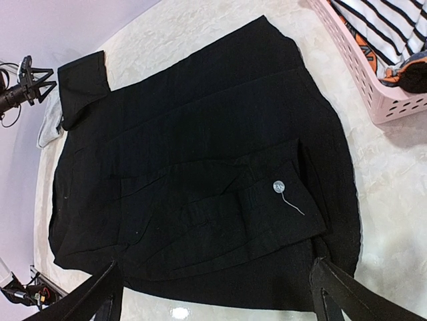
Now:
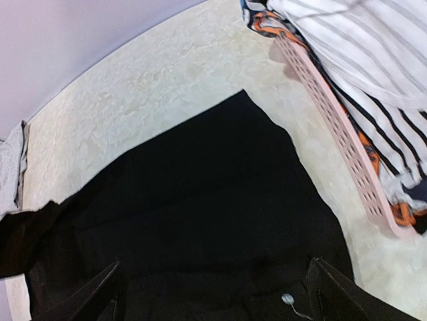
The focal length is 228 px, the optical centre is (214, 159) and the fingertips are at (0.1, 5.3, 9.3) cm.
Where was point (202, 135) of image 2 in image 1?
[224, 51]
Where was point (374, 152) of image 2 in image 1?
[370, 50]
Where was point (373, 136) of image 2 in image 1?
[366, 33]
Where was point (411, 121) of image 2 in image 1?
[391, 3]
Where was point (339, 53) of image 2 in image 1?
out of view
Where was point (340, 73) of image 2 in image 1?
out of view
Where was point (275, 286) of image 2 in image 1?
[269, 172]
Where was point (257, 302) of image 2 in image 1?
[249, 190]
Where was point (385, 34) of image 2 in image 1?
out of view
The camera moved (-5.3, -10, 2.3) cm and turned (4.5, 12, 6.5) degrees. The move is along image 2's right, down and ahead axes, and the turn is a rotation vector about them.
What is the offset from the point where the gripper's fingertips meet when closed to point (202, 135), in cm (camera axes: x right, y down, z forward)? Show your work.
Match in image 1: (224, 51)
Lens distortion: too large to triangulate
Estimated depth: about 29.2 cm
Right of the camera = (x - centre x) * depth / focal length = (202 - 214) * 29.2 / 228 = -1.5 cm
Down from the camera = (y - centre y) * depth / focal length = (135 - 159) * 29.2 / 228 = -3.1 cm
Offset = (right, down, depth) - fingertips = (-1.5, -3.1, 29.2) - (0.1, 5.3, 9.3) = (-1.6, -8.4, 19.9) cm
Would closing now pinch that exact spot? no
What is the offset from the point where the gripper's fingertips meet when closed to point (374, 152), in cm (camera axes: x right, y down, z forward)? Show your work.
Match in image 1: (370, 50)
Lens distortion: too large to triangulate
Estimated depth: about 18.5 cm
Right of the camera: about 15.7 cm
Down from the camera: about -0.7 cm
Offset = (right, down, depth) - fingertips = (15.7, -0.7, 18.5) - (0.1, 5.3, 9.3) = (15.6, -6.0, 9.2) cm
Would closing now pinch that exact spot? no
